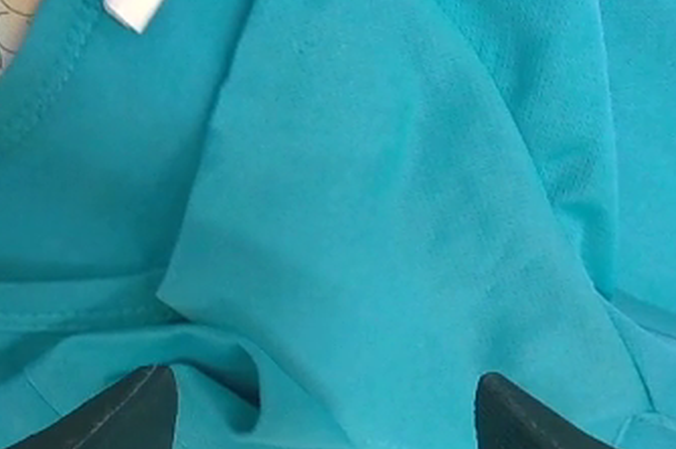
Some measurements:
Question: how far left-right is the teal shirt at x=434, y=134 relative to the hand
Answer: right 2.9cm

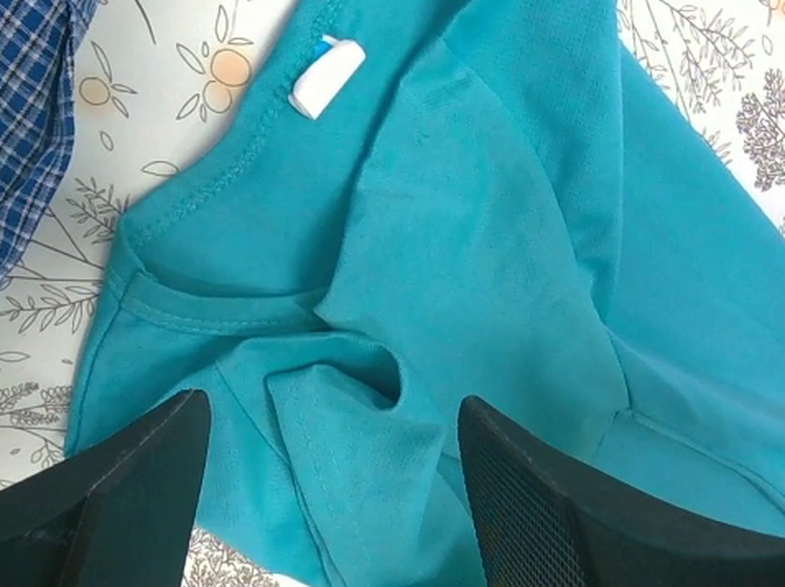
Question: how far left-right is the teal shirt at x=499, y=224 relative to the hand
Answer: right 6.2cm

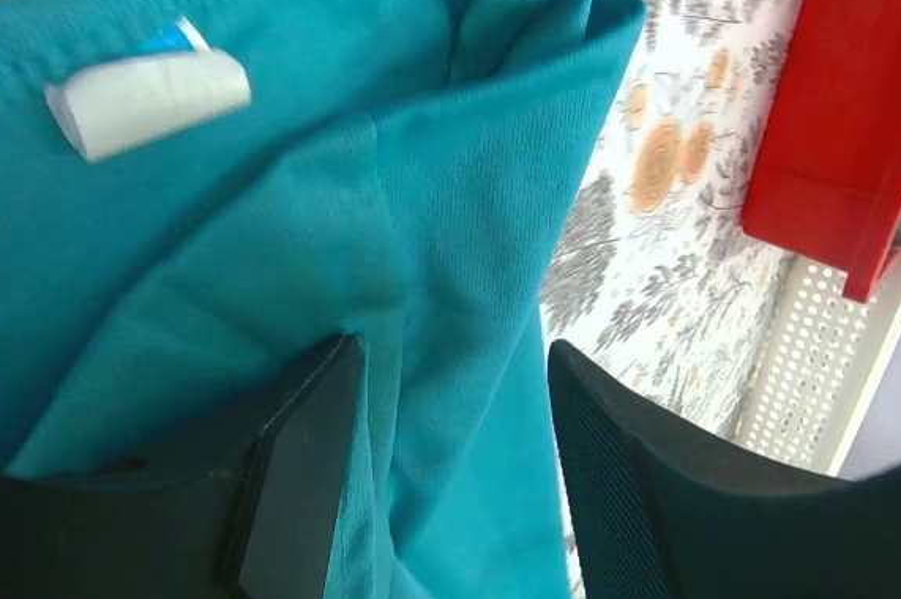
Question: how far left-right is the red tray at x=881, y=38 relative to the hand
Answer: right 20.9cm

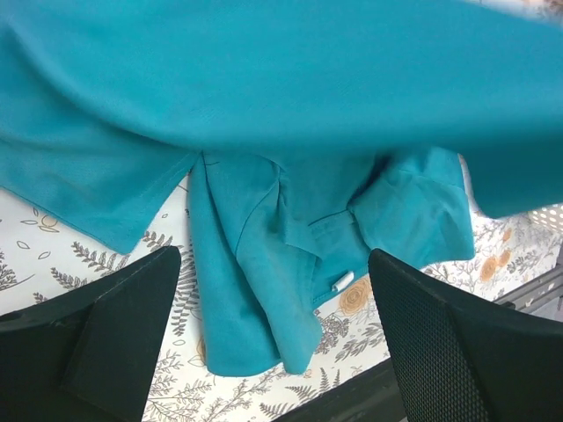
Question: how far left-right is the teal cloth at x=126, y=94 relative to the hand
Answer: left 7.5cm

